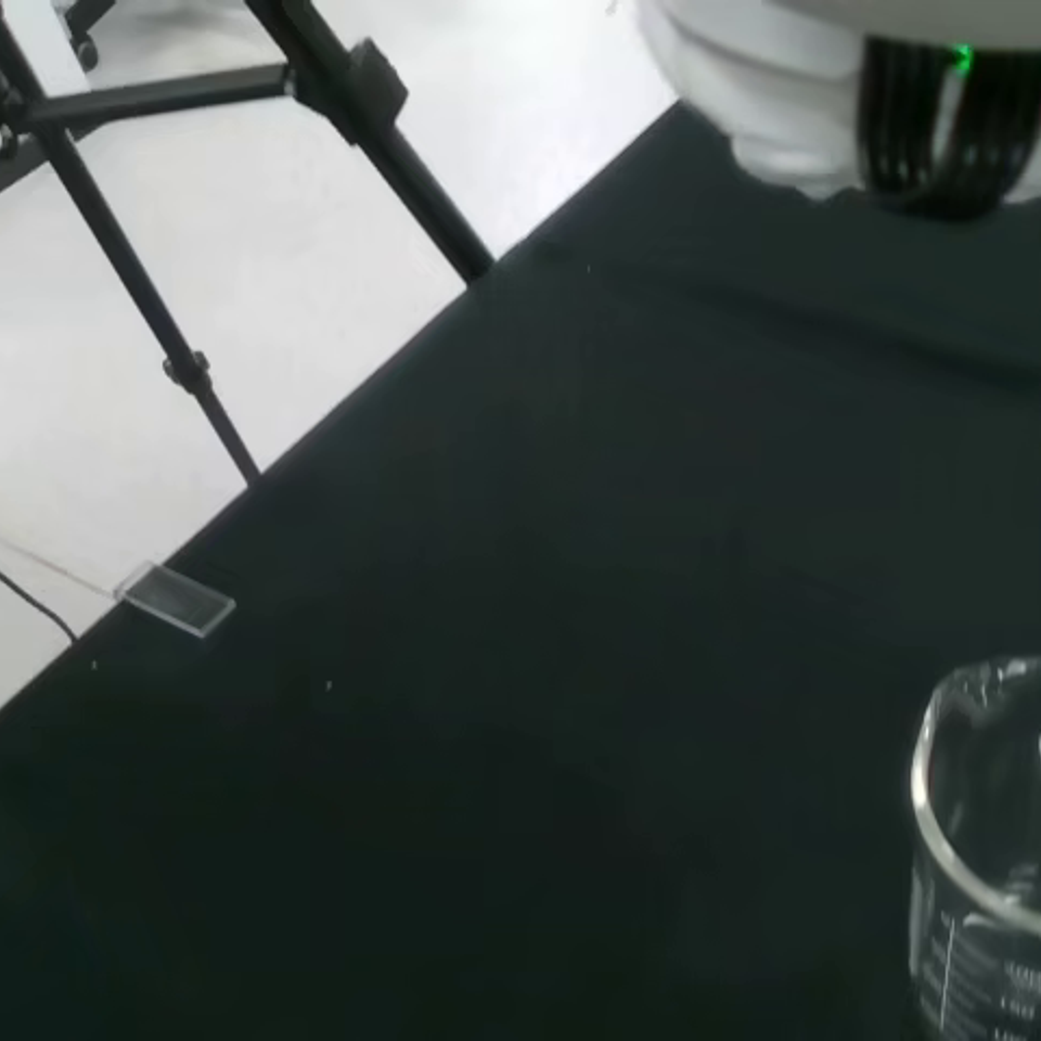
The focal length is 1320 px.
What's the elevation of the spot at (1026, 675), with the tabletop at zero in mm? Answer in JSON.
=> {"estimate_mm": 90}
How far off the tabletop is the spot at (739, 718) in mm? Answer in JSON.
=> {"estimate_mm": 0}
